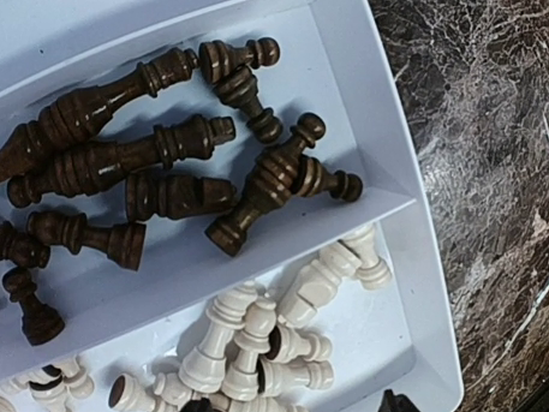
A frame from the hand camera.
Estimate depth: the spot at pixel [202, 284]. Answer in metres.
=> 0.134 m
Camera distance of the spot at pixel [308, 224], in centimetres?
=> 15.1 cm
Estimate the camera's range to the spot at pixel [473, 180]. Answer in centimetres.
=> 18.4 cm
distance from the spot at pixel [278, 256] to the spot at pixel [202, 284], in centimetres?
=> 2.7 cm
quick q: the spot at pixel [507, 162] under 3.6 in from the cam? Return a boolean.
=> False
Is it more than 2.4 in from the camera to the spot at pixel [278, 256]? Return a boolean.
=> True
